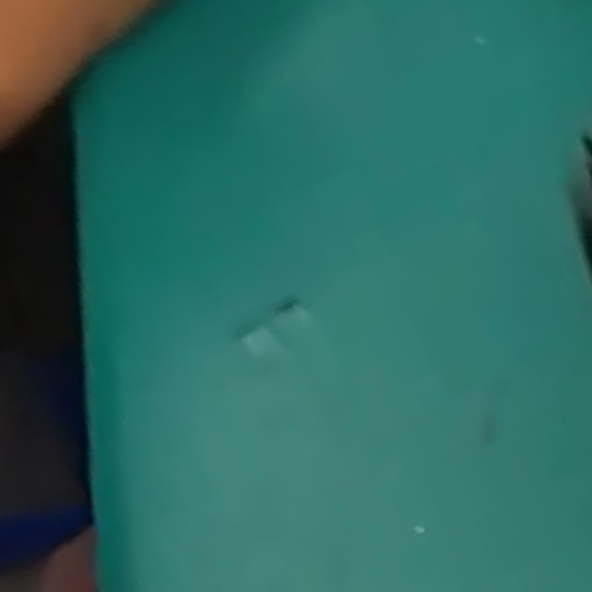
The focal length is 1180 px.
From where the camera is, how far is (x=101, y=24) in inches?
16.84

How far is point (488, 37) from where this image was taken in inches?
19.37

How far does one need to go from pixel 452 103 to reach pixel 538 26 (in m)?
0.047

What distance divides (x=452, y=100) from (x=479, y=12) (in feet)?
0.122

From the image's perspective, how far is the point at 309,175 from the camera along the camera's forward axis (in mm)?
486

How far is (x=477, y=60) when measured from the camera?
491 millimetres

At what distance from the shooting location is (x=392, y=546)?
1.691 feet

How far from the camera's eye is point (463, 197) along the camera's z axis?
1.638 ft

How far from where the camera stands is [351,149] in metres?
0.487

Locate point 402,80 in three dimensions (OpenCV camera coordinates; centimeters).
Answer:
(4.3, -8.5, 48.6)

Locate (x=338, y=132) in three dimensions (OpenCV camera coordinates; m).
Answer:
(0.018, -0.064, 0.484)

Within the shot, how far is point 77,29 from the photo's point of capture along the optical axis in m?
0.417

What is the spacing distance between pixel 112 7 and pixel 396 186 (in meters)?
0.132

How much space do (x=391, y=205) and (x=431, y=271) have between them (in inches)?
1.29

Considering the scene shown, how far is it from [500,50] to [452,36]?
20 mm

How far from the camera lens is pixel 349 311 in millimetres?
504

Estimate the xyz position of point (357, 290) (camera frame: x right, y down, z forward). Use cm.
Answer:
(2.6, -0.2, 50.2)
